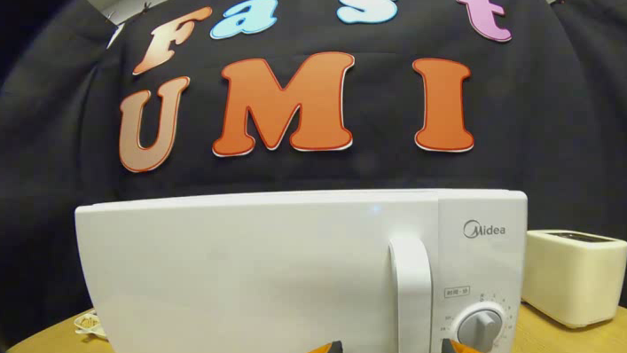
The microwave oven at (300,297) lies at roughly 181 millimetres from the camera.
The spot at (372,46) lies at roughly 719 millimetres from the camera.
The spot at (380,34) lies at roughly 720 millimetres from the camera.
The spot at (536,86) lies at roughly 622 millimetres from the camera.
The spot at (277,231) lies at roughly 187 millimetres from the camera.
The spot at (551,73) lies at roughly 610 millimetres from the camera.
